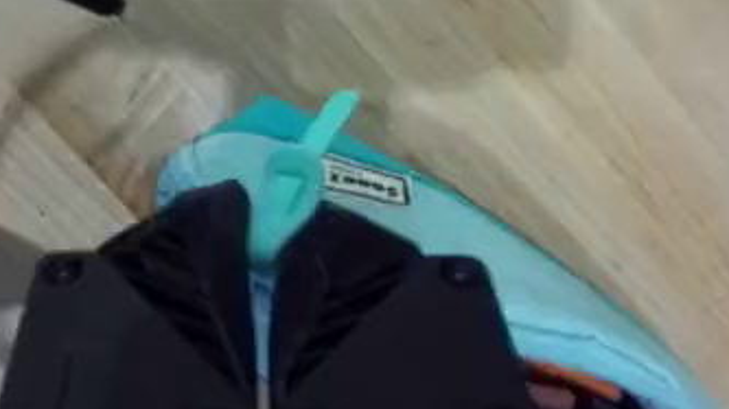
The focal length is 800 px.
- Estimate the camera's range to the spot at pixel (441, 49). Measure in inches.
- about 11.8 in
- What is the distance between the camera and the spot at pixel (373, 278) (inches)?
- about 5.5 in
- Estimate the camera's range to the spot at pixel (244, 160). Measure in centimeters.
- about 24.1 cm
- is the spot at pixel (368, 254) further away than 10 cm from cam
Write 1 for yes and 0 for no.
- 1
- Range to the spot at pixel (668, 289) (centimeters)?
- about 33.0 cm
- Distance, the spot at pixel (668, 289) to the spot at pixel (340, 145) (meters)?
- about 0.143 m
